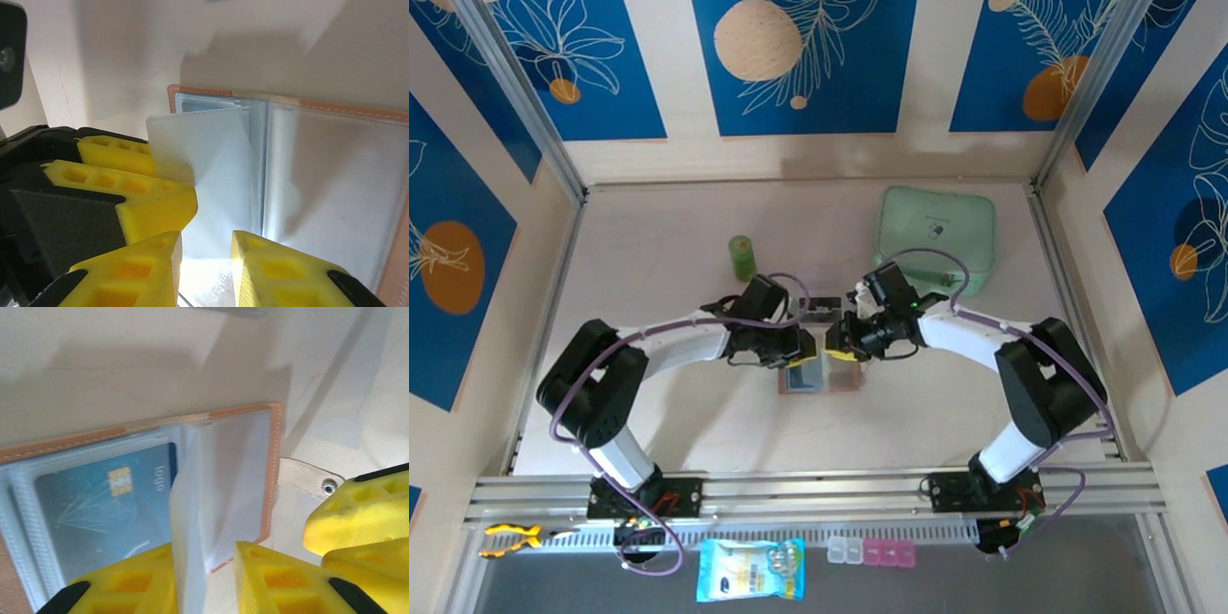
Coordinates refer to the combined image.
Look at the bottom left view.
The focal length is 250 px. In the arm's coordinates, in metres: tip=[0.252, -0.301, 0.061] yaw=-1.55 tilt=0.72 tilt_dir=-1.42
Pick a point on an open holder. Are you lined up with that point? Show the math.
Open holder: at (276, 467)
Where the gripper would land if it went straight down: (167, 520)
Offset right in the image ≈ 0.092 m
Offset up in the image ≈ -0.001 m
Image right, in the arm's axes = (cos(yaw), sin(yaw)) = (cos(-1.55), sin(-1.55)) = (0.021, -1.000)
Image up, in the arm's axes = (-sin(yaw), cos(yaw)) = (1.000, 0.021)
Move = offset right * image right + offset up * image up = 0.092 * (0.021, -1.000) + (-0.001) * (1.000, 0.021) = (0.001, -0.092) m
New position = tip + move = (0.252, -0.301) + (0.001, -0.092) = (0.253, -0.393) m
Length of the move = sqrt(0.001^2 + (-0.092)^2) = 0.092 m
Lined up (within 0.02 m)? 0.092 >= 0.02, so no
